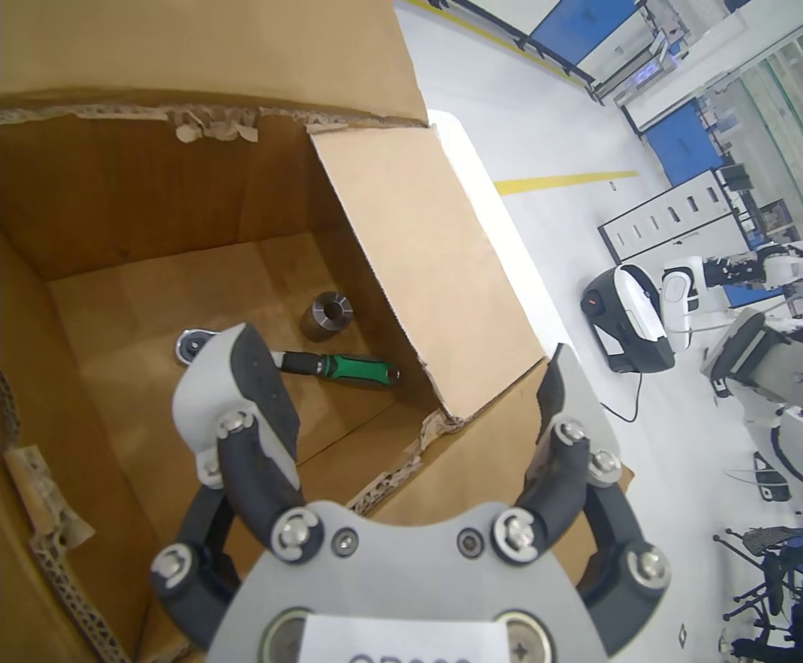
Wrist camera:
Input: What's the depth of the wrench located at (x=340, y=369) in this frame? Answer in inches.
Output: 11.6 in
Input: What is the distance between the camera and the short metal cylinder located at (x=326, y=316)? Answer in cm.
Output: 27.4 cm
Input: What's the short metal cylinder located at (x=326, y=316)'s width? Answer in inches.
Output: 1.5 in
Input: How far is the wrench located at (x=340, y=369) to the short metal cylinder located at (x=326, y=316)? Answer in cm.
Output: 5.6 cm
